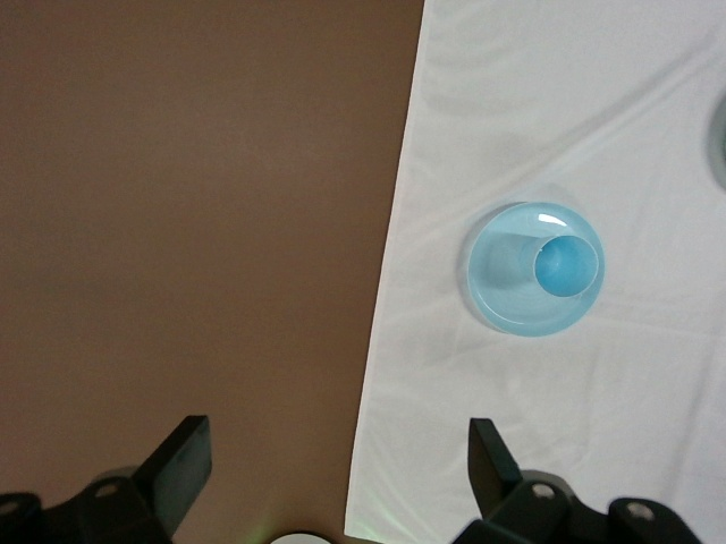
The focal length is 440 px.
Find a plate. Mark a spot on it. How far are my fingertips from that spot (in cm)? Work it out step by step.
Where the fingertips would meet: pixel (338, 442), depth ≈ 16.4 cm
Plate: pixel (505, 299), depth ≈ 60.9 cm
Forward = object depth - fingertip depth = 60.9 - 16.4 = 44.5 cm
Right of the fingertips ≈ 20.3 cm
Down from the fingertips ≈ -3.0 cm
Total distance = √(forward² + right² + down²) = √(44.5² + 20.3² + (-3.0)²) = 49.0 cm
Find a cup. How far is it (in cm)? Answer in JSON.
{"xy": [564, 264], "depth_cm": 56.1}
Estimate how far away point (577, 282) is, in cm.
54.2
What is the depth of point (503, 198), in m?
0.591
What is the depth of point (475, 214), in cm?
59.6
